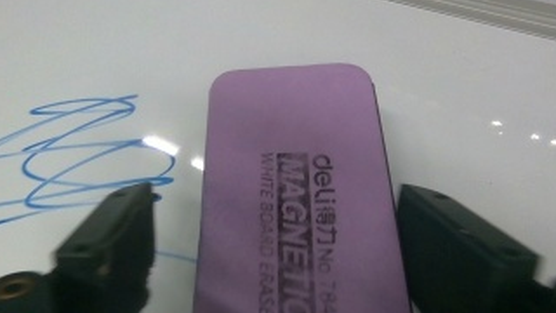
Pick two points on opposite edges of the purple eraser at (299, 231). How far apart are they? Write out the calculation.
Physical size: about 4.2 cm
Edges: (202, 231), (395, 231)
Apparent size = 395 - 202 = 193 px
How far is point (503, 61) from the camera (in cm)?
14.6
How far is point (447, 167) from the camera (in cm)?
13.0
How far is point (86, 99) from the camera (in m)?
0.161
